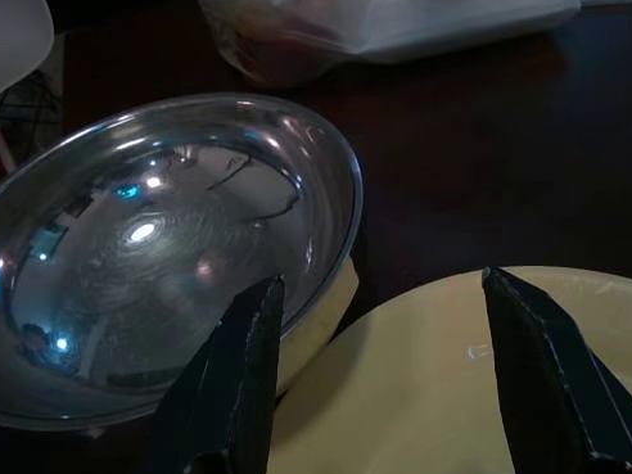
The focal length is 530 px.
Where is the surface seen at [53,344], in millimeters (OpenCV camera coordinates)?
(-96, 40, 199)

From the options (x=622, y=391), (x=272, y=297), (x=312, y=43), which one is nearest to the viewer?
(x=622, y=391)

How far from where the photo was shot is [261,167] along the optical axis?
242mm

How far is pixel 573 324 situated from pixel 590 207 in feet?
0.656

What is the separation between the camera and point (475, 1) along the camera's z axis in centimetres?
34.7

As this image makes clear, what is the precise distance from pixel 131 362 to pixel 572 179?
0.759ft

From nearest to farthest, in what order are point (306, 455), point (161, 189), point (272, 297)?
1. point (272, 297)
2. point (306, 455)
3. point (161, 189)

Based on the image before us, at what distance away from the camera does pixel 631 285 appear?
0.206 metres

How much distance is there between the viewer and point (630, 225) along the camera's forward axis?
0.247m

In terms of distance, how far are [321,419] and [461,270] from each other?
0.325 feet

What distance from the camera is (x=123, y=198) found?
24.0 centimetres

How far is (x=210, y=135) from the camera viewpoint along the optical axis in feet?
0.831

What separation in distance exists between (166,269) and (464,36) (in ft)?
0.865

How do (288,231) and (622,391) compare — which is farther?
(288,231)

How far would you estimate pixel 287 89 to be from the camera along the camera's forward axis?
0.388 metres

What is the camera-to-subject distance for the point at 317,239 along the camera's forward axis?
0.205m

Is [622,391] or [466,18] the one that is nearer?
[622,391]

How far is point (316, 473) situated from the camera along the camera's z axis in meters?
0.187

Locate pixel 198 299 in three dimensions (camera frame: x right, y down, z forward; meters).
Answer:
(-0.045, 0.024, 0.207)

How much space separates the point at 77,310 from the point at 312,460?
0.106 metres

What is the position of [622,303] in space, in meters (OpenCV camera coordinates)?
(0.122, 0.027, 0.204)

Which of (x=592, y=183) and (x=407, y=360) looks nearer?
(x=407, y=360)

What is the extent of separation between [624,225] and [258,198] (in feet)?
0.577
